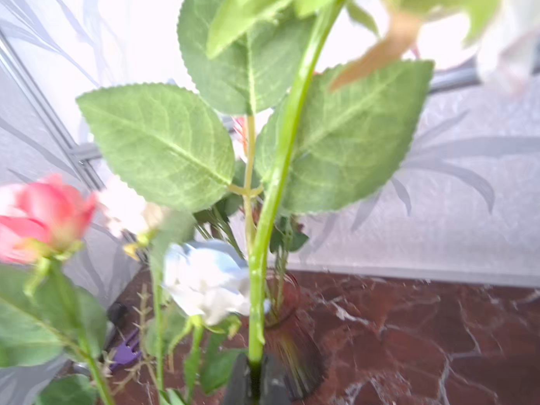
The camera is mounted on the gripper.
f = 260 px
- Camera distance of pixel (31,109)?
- The z-distance from the camera to pixel (31,109) is 65.4 cm.
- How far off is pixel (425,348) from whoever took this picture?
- The range from the camera to pixel (425,348) is 46.8 cm.
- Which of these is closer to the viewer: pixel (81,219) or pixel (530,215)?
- Between pixel (81,219) and pixel (530,215), the one more in the foreground is pixel (81,219).
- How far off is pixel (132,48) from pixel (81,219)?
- The distance from pixel (81,219) to pixel (132,48) is 46.1 cm.
